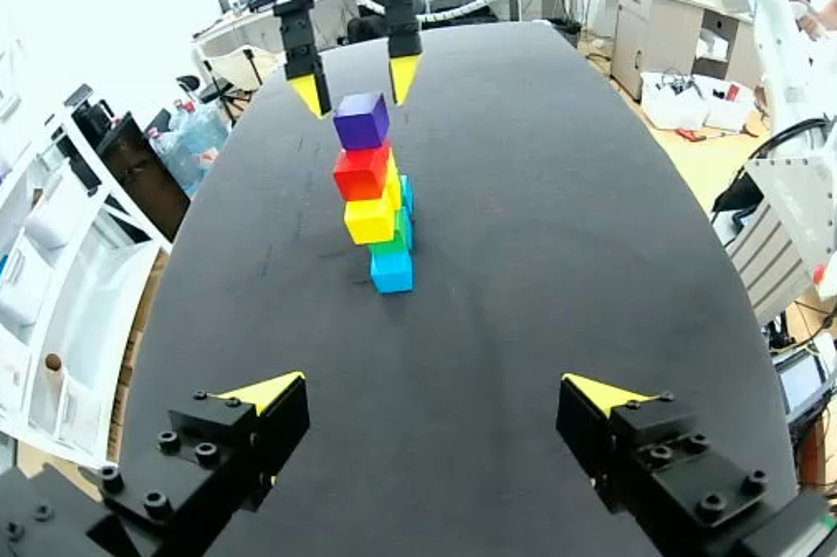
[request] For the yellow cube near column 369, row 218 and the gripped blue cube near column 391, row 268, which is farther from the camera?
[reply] the gripped blue cube
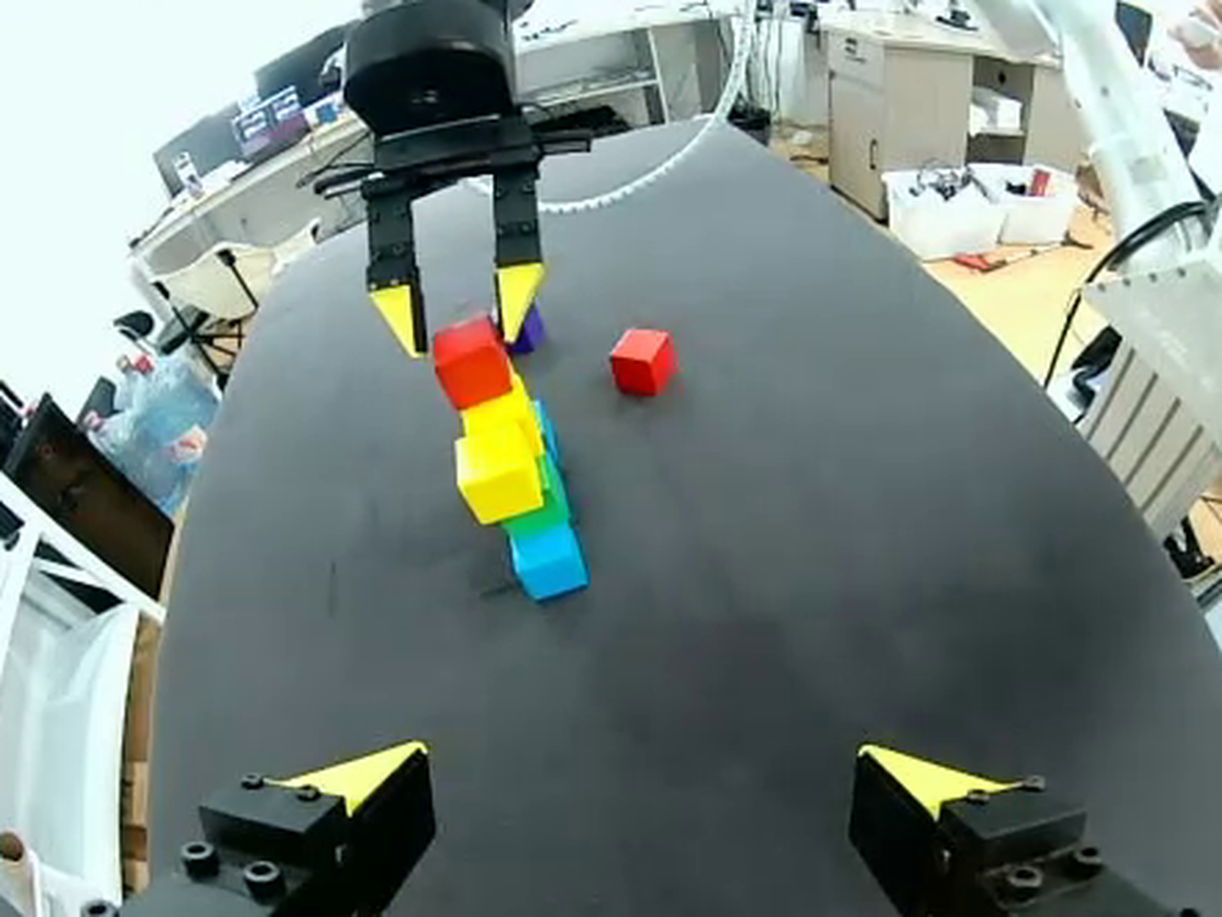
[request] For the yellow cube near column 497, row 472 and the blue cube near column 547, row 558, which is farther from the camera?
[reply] the blue cube
